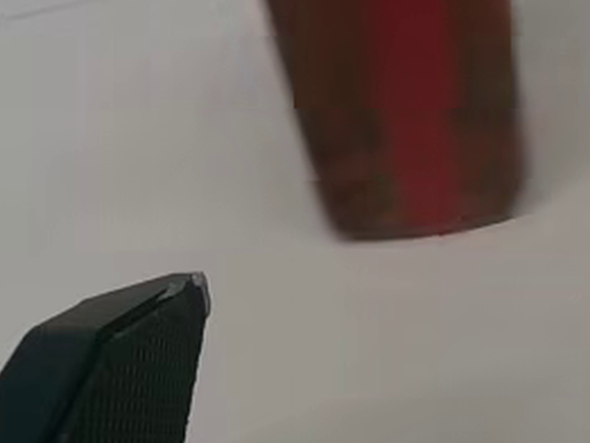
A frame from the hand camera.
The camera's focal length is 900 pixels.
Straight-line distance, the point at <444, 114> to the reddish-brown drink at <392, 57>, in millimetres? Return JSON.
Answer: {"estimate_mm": 15}
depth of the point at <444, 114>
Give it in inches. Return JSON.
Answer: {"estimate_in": 6.4}
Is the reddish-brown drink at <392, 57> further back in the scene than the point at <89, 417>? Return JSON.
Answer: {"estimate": true}
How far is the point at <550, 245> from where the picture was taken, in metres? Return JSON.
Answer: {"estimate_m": 0.173}
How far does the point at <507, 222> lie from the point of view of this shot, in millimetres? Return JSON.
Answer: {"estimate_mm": 181}
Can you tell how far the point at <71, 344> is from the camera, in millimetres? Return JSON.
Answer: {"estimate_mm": 78}
